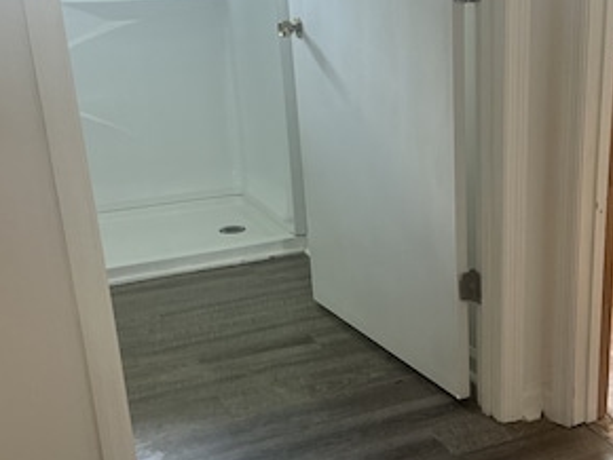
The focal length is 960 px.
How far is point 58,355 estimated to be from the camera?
1898mm

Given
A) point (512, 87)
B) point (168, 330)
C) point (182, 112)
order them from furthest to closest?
point (182, 112), point (168, 330), point (512, 87)

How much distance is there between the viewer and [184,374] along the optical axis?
2.79 meters

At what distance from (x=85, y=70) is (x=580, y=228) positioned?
2770mm

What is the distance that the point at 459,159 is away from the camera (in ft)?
7.50

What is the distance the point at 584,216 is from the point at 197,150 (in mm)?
2673

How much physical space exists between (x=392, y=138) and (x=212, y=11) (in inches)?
84.9

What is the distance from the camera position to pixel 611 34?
208cm

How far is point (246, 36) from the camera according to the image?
14.0ft

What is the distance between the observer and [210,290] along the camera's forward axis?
11.3 feet

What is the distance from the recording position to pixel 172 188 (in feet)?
15.0

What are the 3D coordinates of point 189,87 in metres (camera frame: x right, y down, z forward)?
(-0.52, -0.64, 4.52)

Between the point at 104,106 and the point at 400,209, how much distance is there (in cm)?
223

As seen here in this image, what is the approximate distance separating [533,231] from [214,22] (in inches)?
102

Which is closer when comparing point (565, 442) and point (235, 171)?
point (565, 442)

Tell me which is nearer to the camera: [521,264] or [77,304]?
[77,304]

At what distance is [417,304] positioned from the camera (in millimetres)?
2592

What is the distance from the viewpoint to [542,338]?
7.73 feet

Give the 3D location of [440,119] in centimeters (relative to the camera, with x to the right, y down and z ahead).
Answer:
(32, -26, 230)

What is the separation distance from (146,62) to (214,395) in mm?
2202

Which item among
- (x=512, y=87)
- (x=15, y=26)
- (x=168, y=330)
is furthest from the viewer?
(x=168, y=330)

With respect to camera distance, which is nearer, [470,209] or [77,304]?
[77,304]

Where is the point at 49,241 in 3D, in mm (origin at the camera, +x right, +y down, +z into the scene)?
(-467, 25, 1829)
